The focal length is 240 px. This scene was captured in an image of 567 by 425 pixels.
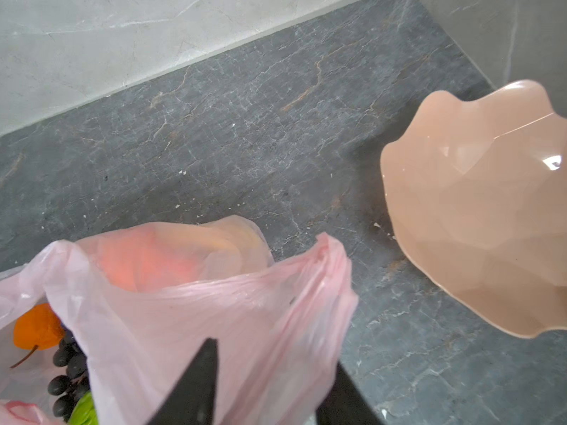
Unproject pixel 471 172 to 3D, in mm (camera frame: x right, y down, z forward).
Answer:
(233, -47, 318)

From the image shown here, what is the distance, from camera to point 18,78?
1.241 ft

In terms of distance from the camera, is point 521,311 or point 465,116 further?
point 465,116

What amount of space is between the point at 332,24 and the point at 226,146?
29.1cm

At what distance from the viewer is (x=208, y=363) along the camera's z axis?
6.9 cm

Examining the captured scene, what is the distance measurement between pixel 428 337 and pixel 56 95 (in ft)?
2.283

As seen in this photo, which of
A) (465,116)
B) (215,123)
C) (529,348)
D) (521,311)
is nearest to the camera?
(521,311)

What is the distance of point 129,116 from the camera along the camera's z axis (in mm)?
407

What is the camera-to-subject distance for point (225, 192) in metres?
0.345

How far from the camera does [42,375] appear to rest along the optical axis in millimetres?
278

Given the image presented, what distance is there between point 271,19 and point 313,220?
1.264 ft

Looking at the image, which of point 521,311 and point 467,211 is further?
point 467,211

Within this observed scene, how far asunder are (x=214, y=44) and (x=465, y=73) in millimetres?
421

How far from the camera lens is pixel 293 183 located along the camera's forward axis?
34.2 cm

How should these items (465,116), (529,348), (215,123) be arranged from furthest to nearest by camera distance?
(215,123), (465,116), (529,348)

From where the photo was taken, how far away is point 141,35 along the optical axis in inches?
15.68

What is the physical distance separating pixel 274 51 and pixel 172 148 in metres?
0.245

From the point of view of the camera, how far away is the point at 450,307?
0.915 feet

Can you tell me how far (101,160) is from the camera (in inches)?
15.01

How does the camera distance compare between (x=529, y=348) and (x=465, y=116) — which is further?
(x=465, y=116)

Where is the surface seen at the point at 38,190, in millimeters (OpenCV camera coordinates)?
(-417, -36, 373)

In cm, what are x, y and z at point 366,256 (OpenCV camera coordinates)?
(10.0, 5.1, 30.2)

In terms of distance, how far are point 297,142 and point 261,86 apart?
4.95 inches
